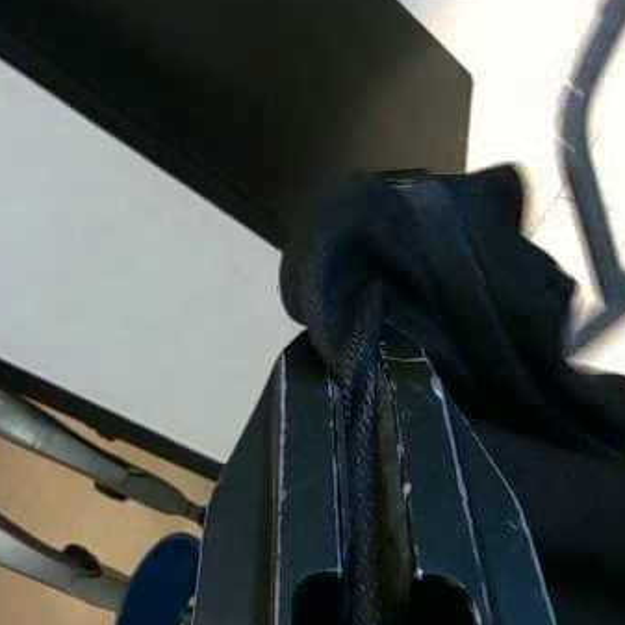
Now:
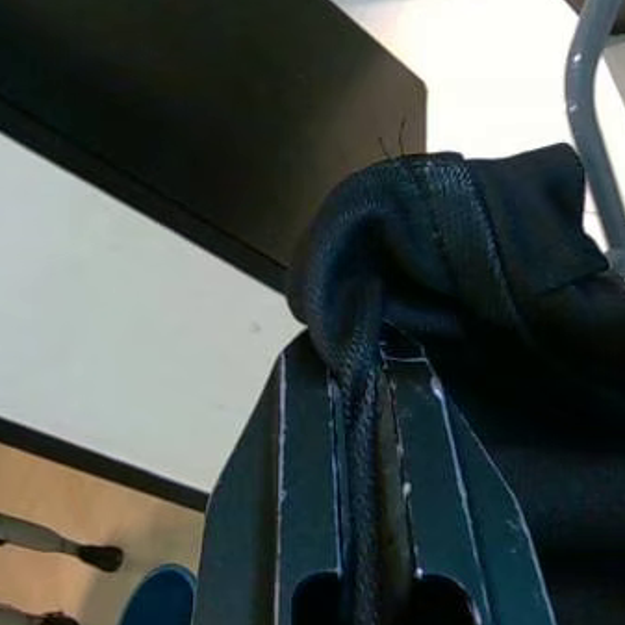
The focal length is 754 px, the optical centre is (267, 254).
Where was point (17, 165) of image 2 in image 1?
[59, 125]
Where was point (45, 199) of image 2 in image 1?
[84, 160]
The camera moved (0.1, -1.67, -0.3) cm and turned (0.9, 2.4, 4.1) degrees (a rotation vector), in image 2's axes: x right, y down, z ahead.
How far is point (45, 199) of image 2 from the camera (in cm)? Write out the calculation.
Same point in image 1: (84, 160)
Lens distortion: small
Corrected for the turn = (84, 160) rotated by (-0.9, -2.4, -4.1) degrees = (45, 186)
Parallax in y = 186 - 199 = -13 px
Pixels from centre = 186 - 254 = -68 px
Depth = (focal length * move down - pixels from centre * move ahead) / parallax = (754 * (-1.67) - (-68) * (-0.3)) / (-13) = (-1259.18 - 20.4) / (-13) = -1279.58 / (-13) = 98.4 cm
